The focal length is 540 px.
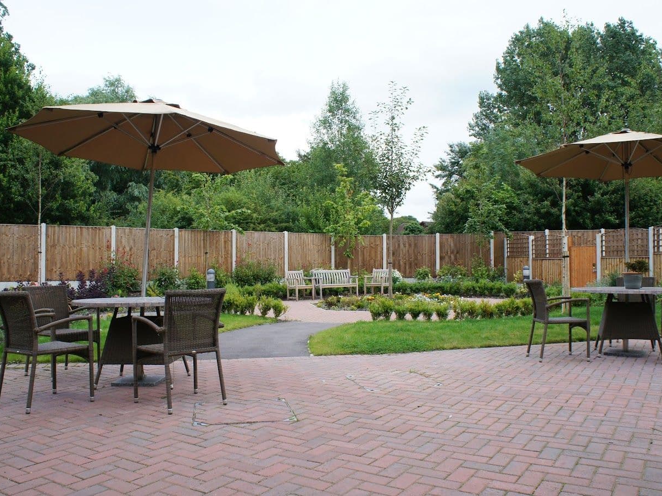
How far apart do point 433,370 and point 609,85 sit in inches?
938

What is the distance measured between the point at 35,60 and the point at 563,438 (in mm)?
23106

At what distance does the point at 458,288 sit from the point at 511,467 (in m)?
13.4

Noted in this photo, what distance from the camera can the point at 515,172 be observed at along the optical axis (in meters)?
26.9

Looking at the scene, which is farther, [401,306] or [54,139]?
[401,306]

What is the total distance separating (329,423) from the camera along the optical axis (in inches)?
149

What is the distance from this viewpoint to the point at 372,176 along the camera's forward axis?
13.0m

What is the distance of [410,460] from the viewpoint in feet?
10.1

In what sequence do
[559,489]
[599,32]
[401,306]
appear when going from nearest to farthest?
1. [559,489]
2. [401,306]
3. [599,32]

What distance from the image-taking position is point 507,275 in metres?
20.5

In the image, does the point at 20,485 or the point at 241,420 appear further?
the point at 241,420

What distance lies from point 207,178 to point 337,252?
224 inches

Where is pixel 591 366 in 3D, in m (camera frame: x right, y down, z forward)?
(2.82, 1.28, 5.79)

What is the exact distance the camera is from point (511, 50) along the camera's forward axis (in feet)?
107

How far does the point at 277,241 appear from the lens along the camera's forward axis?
18.7 meters

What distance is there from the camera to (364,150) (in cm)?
1724

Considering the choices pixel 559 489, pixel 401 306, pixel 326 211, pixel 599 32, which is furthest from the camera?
pixel 599 32

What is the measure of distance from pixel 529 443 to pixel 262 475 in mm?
1645

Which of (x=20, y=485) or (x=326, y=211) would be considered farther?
(x=326, y=211)

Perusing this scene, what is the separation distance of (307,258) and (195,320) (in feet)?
49.5

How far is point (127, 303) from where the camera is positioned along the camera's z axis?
460cm

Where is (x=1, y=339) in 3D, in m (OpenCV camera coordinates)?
(-4.23, 1.18, 7.10)

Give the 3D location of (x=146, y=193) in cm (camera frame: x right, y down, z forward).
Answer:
(-879, -258, 2612)
